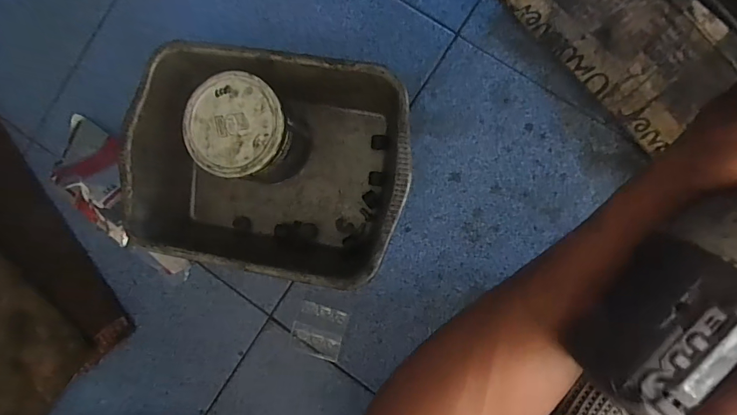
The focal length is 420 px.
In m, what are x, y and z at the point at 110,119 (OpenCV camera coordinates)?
(-0.332, -0.112, 0.542)

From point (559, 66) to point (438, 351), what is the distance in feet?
1.21

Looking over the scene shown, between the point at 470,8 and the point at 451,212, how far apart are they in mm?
235

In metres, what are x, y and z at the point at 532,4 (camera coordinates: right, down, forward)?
(0.180, -0.223, 0.463)

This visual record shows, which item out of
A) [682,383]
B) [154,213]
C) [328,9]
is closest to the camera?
[682,383]

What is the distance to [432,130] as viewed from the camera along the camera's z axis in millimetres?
490

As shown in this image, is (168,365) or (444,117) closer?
(444,117)

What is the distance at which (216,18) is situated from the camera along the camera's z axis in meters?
0.53

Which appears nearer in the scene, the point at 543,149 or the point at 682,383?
the point at 682,383

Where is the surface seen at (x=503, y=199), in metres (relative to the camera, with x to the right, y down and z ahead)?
(0.154, -0.009, 0.480)

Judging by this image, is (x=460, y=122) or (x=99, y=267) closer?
(x=460, y=122)

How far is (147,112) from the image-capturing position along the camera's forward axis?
0.44 m

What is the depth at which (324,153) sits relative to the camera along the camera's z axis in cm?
49.4

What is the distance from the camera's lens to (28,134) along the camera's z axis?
0.53 m

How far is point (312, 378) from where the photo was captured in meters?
0.51

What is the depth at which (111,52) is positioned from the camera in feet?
1.72

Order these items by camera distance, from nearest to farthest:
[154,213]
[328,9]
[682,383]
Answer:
[682,383] → [154,213] → [328,9]

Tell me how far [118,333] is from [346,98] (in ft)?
1.34

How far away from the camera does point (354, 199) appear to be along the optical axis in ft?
1.62

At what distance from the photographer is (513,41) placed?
47.7cm

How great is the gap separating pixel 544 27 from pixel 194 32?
1.355 ft

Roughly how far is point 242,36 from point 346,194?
0.760 feet

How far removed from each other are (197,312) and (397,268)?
0.26 meters
